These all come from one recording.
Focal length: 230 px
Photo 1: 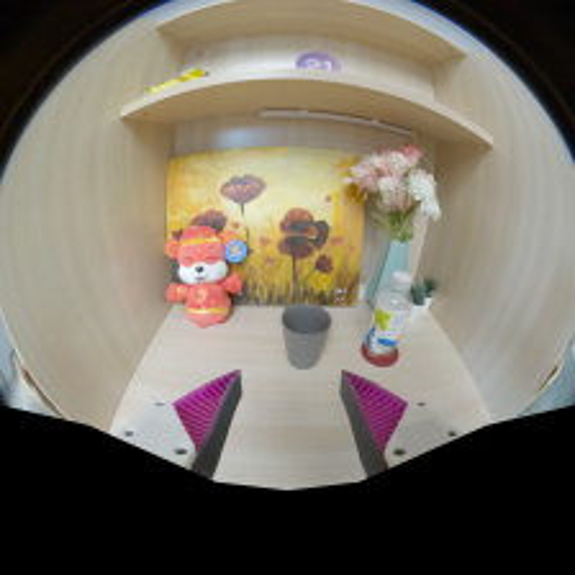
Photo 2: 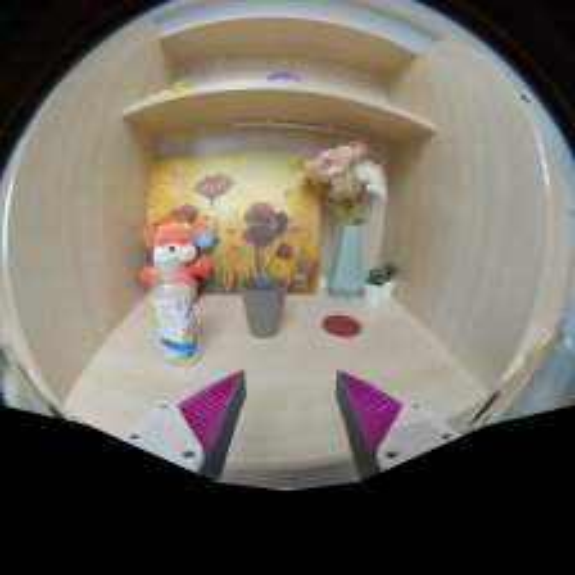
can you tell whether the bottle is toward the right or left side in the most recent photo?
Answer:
Left
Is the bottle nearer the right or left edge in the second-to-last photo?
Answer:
Right
